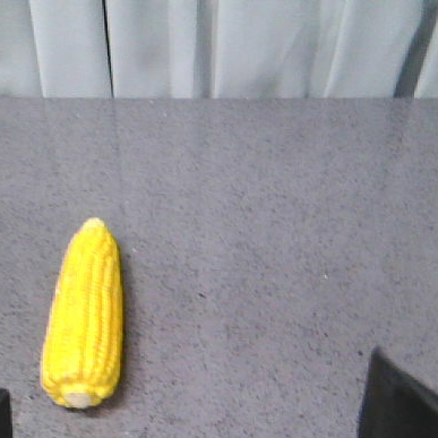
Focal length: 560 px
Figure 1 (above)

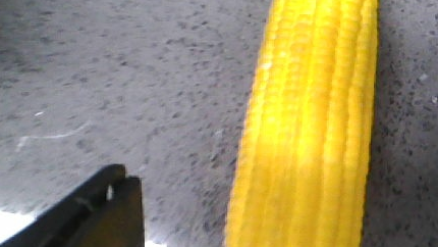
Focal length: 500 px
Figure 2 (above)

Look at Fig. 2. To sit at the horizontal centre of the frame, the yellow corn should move left.
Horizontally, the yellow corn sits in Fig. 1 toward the left.
